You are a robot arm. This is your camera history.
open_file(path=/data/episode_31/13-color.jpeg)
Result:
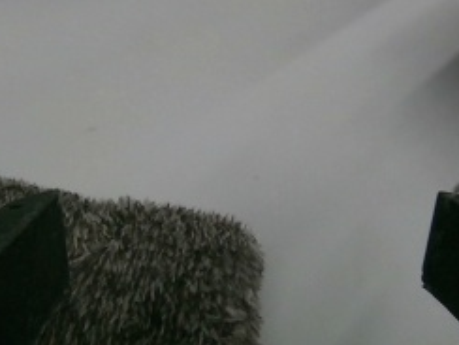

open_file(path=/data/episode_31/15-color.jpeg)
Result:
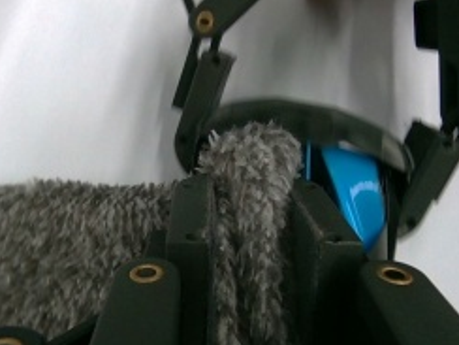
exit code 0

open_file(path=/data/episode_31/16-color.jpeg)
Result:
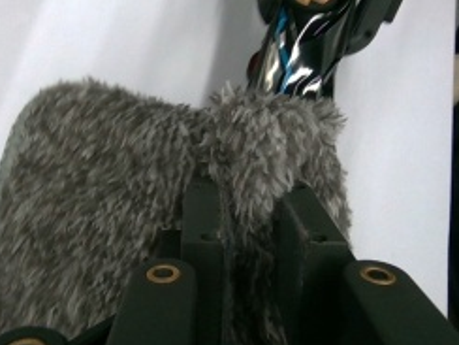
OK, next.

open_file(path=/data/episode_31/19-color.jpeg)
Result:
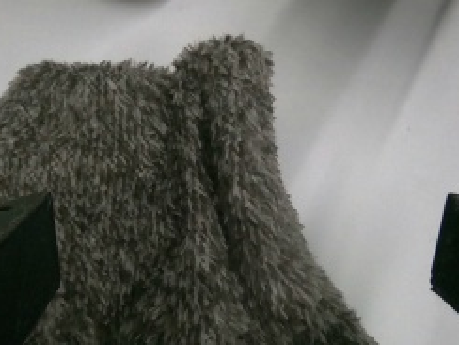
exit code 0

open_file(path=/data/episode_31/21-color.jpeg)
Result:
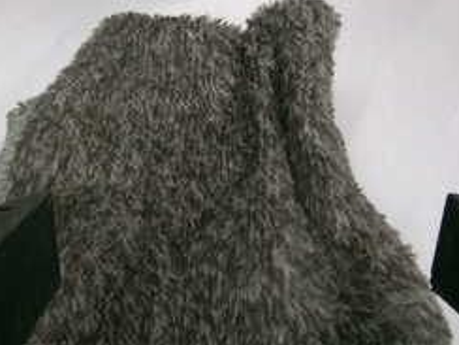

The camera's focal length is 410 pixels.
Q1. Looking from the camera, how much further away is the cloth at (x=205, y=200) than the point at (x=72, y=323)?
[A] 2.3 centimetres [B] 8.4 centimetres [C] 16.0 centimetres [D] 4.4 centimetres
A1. [A] 2.3 centimetres

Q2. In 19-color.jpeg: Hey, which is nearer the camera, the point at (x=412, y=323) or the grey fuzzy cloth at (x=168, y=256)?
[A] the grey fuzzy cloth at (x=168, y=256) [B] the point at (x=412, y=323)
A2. [A] the grey fuzzy cloth at (x=168, y=256)

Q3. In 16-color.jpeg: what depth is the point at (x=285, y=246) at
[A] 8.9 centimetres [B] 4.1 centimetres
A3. [A] 8.9 centimetres

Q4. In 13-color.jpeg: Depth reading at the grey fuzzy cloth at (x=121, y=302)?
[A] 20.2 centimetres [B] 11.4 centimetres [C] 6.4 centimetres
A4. [B] 11.4 centimetres

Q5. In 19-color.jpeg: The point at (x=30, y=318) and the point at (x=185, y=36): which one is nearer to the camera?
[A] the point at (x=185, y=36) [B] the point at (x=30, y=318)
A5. [B] the point at (x=30, y=318)

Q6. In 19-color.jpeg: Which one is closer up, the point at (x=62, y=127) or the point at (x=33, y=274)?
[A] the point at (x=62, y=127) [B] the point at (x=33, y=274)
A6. [B] the point at (x=33, y=274)

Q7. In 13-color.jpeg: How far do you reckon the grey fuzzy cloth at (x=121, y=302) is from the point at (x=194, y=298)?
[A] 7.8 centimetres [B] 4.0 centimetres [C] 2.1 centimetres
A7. [C] 2.1 centimetres

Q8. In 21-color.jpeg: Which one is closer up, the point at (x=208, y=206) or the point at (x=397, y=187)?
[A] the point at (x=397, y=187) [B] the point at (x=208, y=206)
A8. [B] the point at (x=208, y=206)

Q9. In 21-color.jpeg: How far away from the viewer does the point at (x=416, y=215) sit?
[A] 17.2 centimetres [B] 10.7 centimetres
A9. [A] 17.2 centimetres

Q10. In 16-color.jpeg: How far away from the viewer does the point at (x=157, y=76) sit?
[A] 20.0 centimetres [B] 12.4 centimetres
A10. [A] 20.0 centimetres

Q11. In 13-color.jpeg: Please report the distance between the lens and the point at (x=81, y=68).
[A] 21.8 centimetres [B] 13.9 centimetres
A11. [A] 21.8 centimetres

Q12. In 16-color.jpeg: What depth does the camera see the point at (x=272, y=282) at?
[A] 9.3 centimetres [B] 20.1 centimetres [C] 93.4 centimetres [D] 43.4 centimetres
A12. [A] 9.3 centimetres

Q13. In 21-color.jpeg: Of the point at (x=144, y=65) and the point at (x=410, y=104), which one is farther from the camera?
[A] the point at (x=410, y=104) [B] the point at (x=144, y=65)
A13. [A] the point at (x=410, y=104)

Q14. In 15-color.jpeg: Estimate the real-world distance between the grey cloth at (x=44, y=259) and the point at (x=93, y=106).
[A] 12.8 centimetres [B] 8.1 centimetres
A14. [B] 8.1 centimetres

